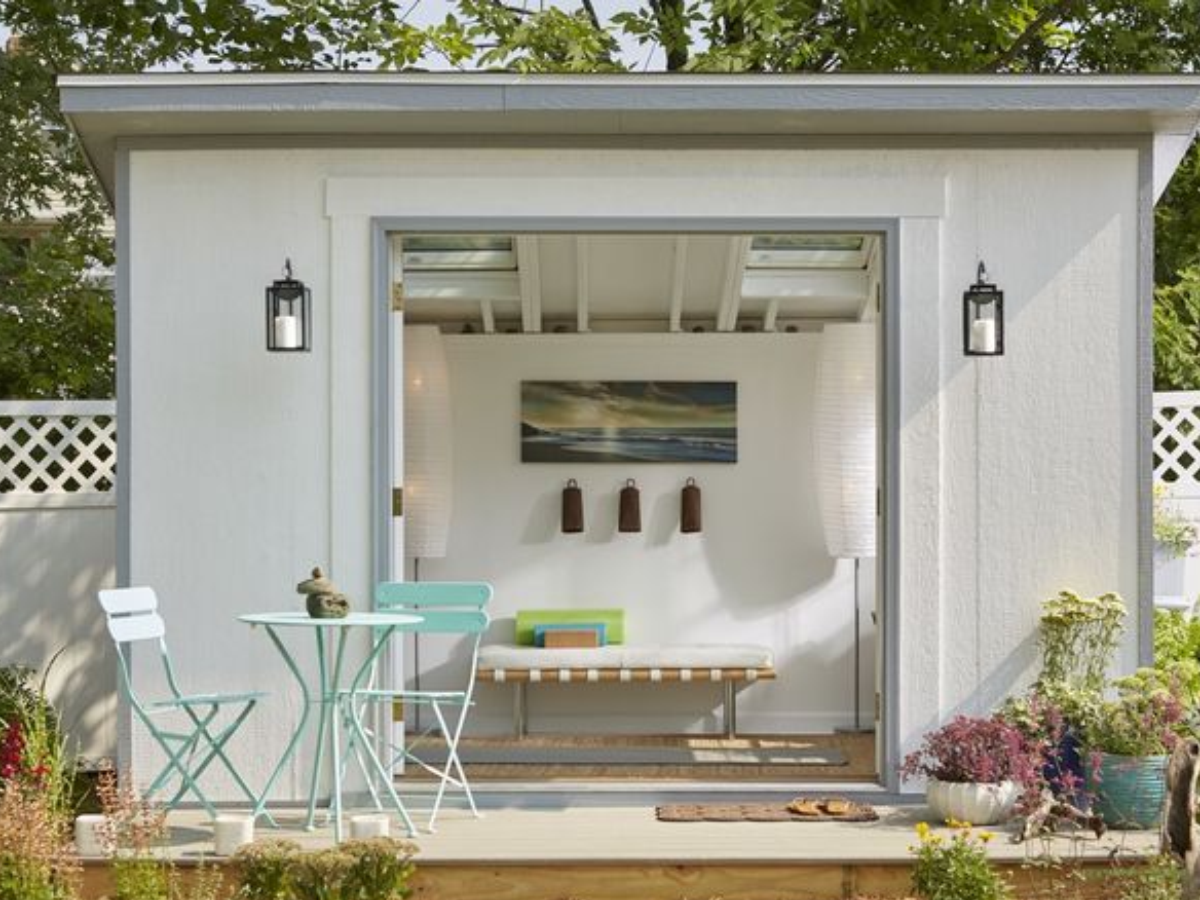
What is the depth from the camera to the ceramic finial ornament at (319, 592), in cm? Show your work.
Edge pixels: (304, 578), (341, 618)
True size across the line of sight ≈ 18.9 cm
Size in the image = √((341 − 304)² + (618 − 578)²) = 54 px
Focal length ≈ 1760 px
Distance from the camera = focal length × true size ÷ size in the image = 1760 × 18.9 ÷ 54 = 616.0 cm
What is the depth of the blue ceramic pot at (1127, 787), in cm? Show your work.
Edge pixels: (1131, 755), (1131, 829)
True size across the line of sight ≈ 25.9 cm
Size in the image = 829 − 755 = 74 px
Distance from the camera = focal length × true size ÷ size in the image = 1760 × 25.9 ÷ 74 = 616.0 cm
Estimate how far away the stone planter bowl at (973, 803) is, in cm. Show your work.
Edge pixels: (926, 800), (1018, 801)
True size across the line of sight ≈ 32.1 cm
Size in the image = √((1018 − 926)² + (801 − 800)²) = 92 px
Distance from the camera = focal length × true size ÷ size in the image = 1760 × 32.1 ÷ 92 = 614.1 cm
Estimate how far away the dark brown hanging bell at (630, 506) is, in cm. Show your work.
Edge pixels: (629, 478), (629, 533)
True size across the line of sight ≈ 29.7 cm
Size in the image = 533 − 478 = 55 px
Distance from the camera = focal length × true size ÷ size in the image = 1760 × 29.7 ÷ 55 = 950.4 cm
